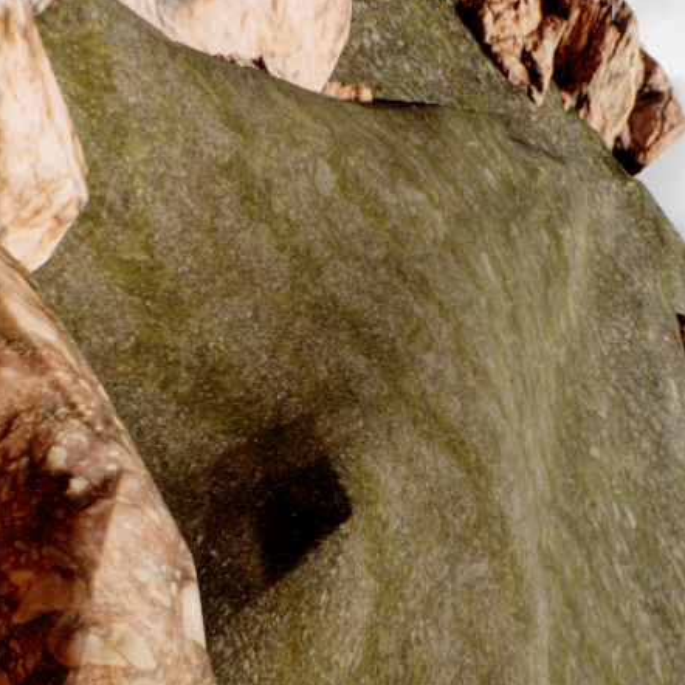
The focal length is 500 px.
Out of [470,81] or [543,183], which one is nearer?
[543,183]

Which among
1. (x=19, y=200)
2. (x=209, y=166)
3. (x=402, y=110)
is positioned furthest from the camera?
(x=402, y=110)

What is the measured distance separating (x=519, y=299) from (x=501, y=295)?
201 centimetres

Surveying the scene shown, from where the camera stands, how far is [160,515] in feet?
19.9

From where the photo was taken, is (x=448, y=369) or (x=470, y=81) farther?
(x=470, y=81)

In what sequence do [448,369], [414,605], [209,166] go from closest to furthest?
[414,605], [209,166], [448,369]

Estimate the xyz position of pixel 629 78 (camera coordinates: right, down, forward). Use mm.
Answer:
(34432, -31139, 61193)

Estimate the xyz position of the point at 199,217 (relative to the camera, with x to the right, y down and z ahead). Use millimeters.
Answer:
(-2817, -2411, 10289)

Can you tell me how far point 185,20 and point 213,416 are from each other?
11.1m

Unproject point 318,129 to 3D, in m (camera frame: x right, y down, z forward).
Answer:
(-0.61, -5.70, 14.20)

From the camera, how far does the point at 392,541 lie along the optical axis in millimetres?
7901

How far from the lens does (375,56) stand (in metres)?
37.0

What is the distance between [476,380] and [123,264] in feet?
27.1

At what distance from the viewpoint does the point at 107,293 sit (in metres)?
8.37

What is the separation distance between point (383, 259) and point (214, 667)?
9.97 meters

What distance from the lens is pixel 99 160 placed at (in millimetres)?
9081

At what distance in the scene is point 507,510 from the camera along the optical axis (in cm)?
1028

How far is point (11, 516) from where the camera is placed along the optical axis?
5213mm

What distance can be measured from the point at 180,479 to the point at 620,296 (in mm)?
41532

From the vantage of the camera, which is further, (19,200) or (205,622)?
(19,200)

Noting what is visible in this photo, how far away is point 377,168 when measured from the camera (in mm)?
15313

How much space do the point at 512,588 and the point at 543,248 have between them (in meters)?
19.1

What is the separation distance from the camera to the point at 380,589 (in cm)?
742
